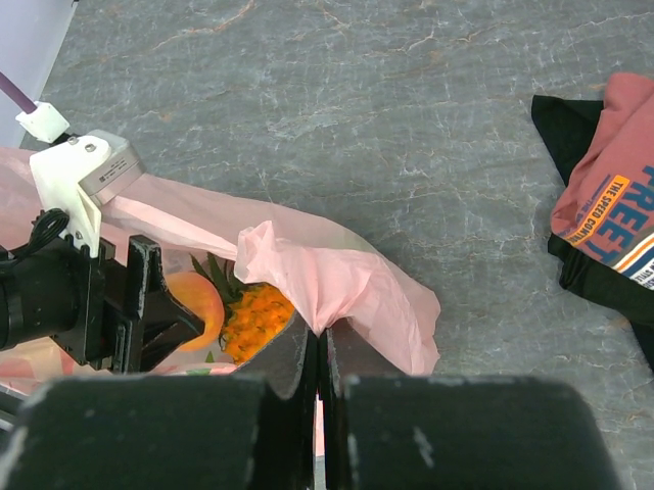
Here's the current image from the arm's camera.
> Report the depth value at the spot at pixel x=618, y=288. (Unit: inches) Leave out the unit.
15
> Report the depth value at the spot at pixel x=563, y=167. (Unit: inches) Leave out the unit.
17
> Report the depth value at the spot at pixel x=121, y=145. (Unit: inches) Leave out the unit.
10
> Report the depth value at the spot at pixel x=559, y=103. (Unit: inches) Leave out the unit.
17
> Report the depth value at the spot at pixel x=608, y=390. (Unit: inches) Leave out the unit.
15
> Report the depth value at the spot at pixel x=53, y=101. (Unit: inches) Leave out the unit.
26
